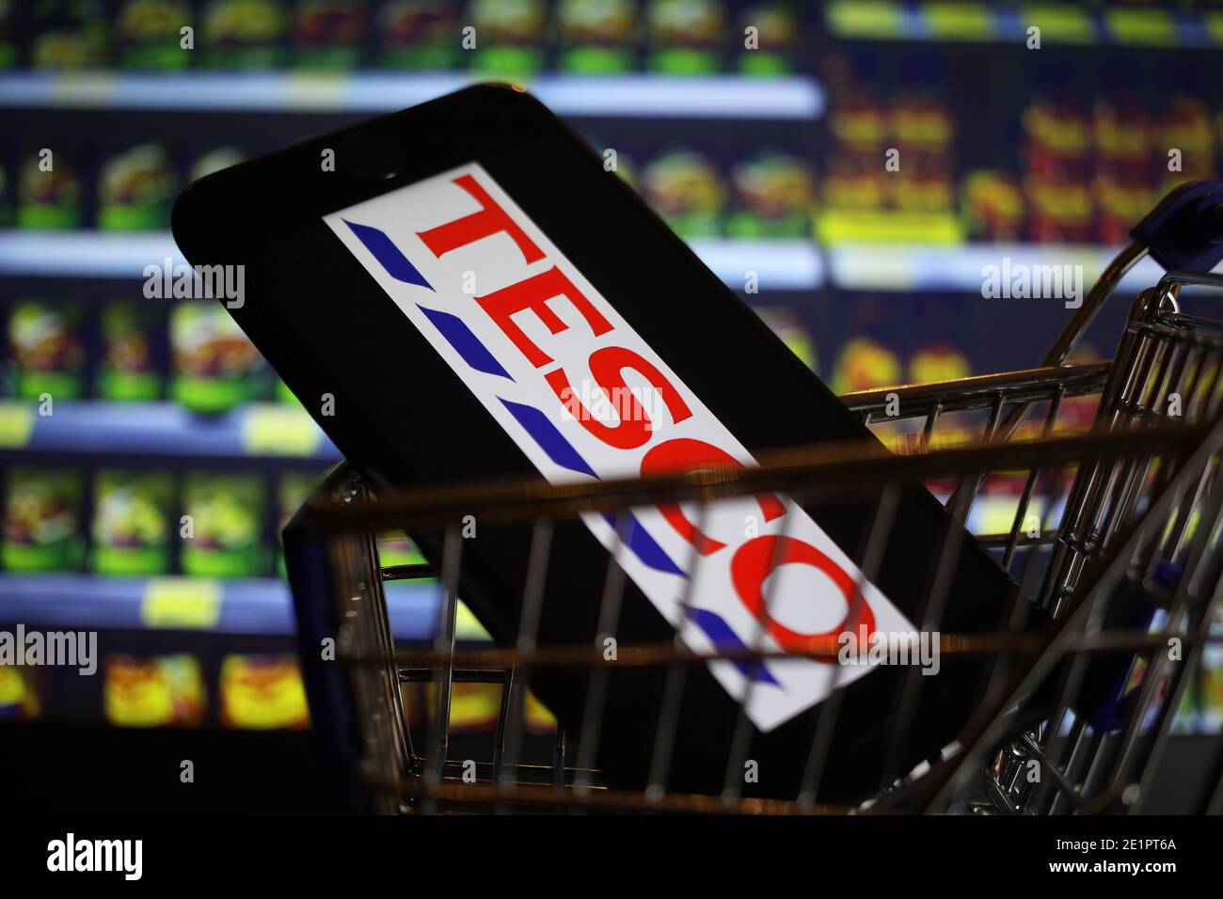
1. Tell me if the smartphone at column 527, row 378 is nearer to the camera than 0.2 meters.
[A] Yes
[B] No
[B]
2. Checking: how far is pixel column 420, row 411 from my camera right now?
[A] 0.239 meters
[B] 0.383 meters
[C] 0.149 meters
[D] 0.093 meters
[A]
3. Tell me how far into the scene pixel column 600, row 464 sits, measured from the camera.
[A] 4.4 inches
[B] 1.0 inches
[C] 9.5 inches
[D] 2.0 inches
[C]
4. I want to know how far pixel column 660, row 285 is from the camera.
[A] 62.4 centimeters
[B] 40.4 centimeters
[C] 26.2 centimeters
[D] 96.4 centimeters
[C]
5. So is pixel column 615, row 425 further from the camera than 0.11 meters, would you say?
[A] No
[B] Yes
[B]
